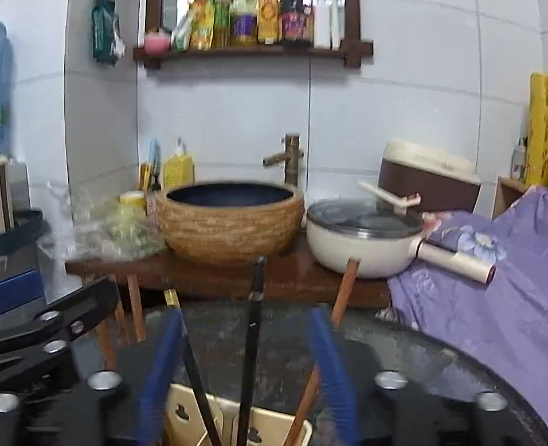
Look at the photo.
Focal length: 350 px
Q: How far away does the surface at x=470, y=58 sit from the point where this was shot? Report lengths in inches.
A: 38.1 inches
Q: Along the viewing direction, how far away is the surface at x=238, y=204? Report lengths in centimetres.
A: 105.6 centimetres
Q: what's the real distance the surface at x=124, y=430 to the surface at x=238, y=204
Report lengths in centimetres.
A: 99.8 centimetres
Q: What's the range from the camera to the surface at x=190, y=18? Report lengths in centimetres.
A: 94.8 centimetres
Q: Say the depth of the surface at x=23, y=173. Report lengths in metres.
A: 0.796 metres
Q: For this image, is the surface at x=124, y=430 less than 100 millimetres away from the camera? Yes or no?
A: Yes
